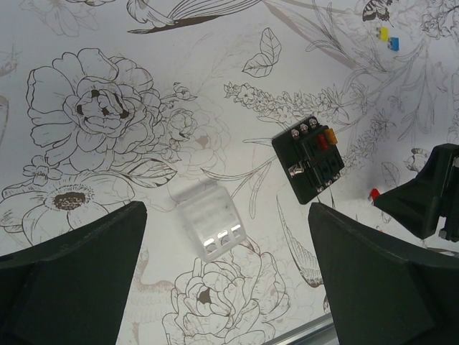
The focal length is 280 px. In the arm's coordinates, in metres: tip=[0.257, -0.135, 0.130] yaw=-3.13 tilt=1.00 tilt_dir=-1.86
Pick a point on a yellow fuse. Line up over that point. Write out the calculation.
Yellow fuse: pixel (330, 136)
Spot straight below the gripper: (166, 199)
Error right in the image ≈ 0.179 m
Error up in the image ≈ 0.069 m
Image right, in the arm's axes = (cos(yaw), sin(yaw)) = (cos(-3.13), sin(-3.13)) = (-1.000, -0.012)
Image up, in the arm's axes = (-sin(yaw), cos(yaw)) = (0.012, -1.000)
Move = error right * image right + error up * image up = 0.179 * (-1.000, -0.012) + 0.069 * (0.012, -1.000) = (-0.178, -0.071) m
Goal = tip + move = (0.257, -0.135) + (-0.178, -0.071) = (0.079, -0.206) m
Distance to move = sqrt((-0.178)^2 + (-0.071)^2) = 0.192 m
Lined up already (within 0.02 m)? 0.192 >= 0.02, so no
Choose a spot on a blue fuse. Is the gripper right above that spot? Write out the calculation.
Blue fuse: pixel (392, 44)
Spot straight below the gripper: (166, 199)
Error right in the image ≈ 0.330 m
Error up in the image ≈ 0.222 m
Image right, in the arm's axes = (cos(yaw), sin(yaw)) = (cos(-3.13), sin(-3.13)) = (-1.000, -0.012)
Image up, in the arm's axes = (-sin(yaw), cos(yaw)) = (0.012, -1.000)
Move = error right * image right + error up * image up = 0.330 * (-1.000, -0.012) + 0.222 * (0.012, -1.000) = (-0.327, -0.226) m
Goal = tip + move = (0.257, -0.135) + (-0.327, -0.226) = (-0.070, -0.361) m
Distance to move = sqrt((-0.327)^2 + (-0.226)^2) = 0.397 m
Lined up (within 0.02 m)? 0.397 >= 0.02, so no
